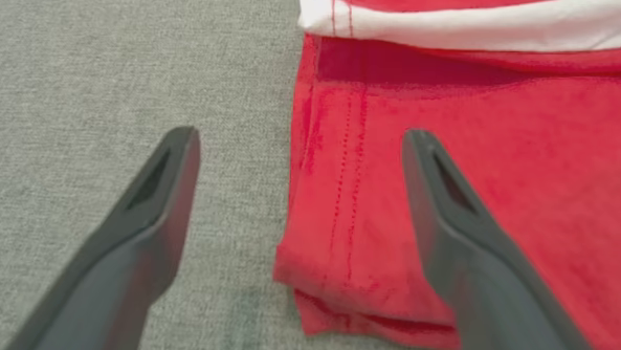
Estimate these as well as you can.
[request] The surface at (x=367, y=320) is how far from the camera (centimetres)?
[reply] Roughly 14.0 cm
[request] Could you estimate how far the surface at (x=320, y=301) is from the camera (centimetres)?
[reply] Roughly 14.1 cm
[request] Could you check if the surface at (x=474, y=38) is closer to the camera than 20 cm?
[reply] Yes
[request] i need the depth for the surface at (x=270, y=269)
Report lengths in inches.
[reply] Roughly 5.9 in
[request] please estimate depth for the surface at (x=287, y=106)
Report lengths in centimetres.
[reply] Roughly 18.4 cm
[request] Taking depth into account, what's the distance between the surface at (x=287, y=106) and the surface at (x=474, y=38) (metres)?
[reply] Roughly 0.067 m
